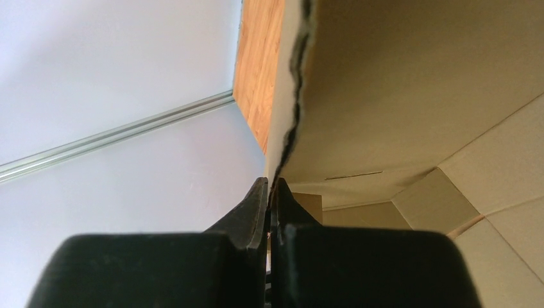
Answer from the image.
Input: How much farther off is pixel column 83, row 21 than pixel column 267, row 206, in cm? Answer in JSON.
Output: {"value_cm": 35.2}
Input: How much farther off is pixel column 254, row 124 than pixel column 151, row 17, in cm? Answer in JSON.
Output: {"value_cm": 24.5}
Input: How much farther off is pixel column 25, row 224 than pixel column 54, row 43, in cm? Answer in JSON.
Output: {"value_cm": 19.4}
Input: How far from pixel column 83, row 21 is pixel column 25, row 224, in cm? Answer in JSON.
Output: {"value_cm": 52.5}
Input: Depth reading at pixel column 25, row 103, in cm? Answer in JSON.
Output: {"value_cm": 55.1}
